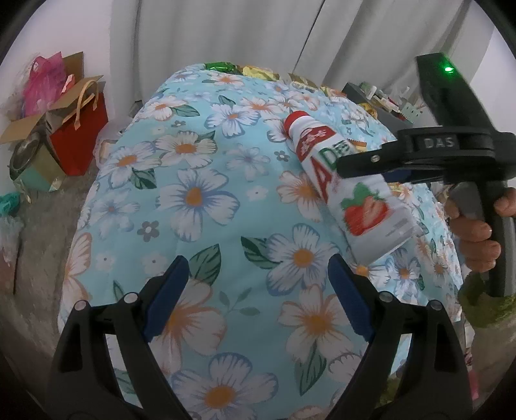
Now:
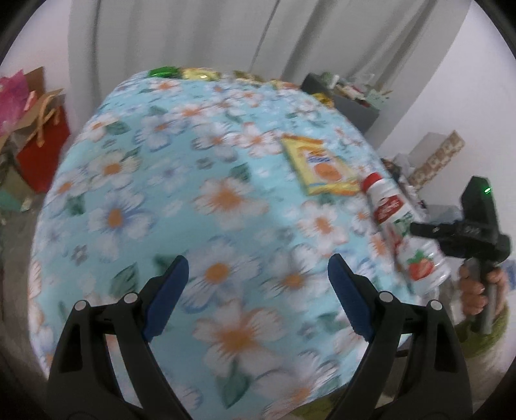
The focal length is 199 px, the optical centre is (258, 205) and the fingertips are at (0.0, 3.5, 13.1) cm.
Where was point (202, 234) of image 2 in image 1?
[287, 220]
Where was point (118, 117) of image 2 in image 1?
[184, 101]
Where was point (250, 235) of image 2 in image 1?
[330, 225]
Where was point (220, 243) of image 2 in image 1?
[304, 230]
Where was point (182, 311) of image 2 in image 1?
[269, 294]
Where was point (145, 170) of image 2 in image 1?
[223, 154]
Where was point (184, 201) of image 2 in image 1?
[267, 188]
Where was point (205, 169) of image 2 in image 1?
[283, 160]
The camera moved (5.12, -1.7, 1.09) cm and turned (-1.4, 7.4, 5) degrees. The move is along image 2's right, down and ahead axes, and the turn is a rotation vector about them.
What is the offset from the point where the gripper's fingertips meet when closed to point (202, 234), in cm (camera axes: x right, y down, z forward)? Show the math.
In image 1: (287, 220)
Lens distortion: small
Corrected for the turn = (287, 220) rotated by (1.4, -7.4, -5) degrees = (262, 214)
Parallax in x = 262 - 202 = 60 px
Pixels from centre = 262 - 258 = 4 px
Depth = (focal length * move right - pixels from centre * move ahead) / parallax = (199 * 5.12 - 4 * 1.09) / 60 = (1018.88 - 4.36) / 60 = 1014.52 / 60 = 16.9 cm
Right of the camera: about -5.0 cm
Down from the camera: about 2.5 cm
Offset = (right, down, depth) - fingertips = (-5.0, 2.5, 16.9) - (0.0, 3.5, 13.1) = (-5.0, -1.0, 3.8) cm
If I closed now, would that point be between the fingertips? no
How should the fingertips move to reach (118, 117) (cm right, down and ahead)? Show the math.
In image 1: (184, 101)
Lens distortion: too large to triangulate
Estimated depth: about 20.7 cm
Right of the camera: about -19.8 cm
Down from the camera: about -12.4 cm
Offset = (right, down, depth) - fingertips = (-19.8, -12.4, 20.7) - (0.0, 3.5, 13.1) = (-19.8, -15.9, 7.6) cm
If I closed now, would that point be between the fingertips? no
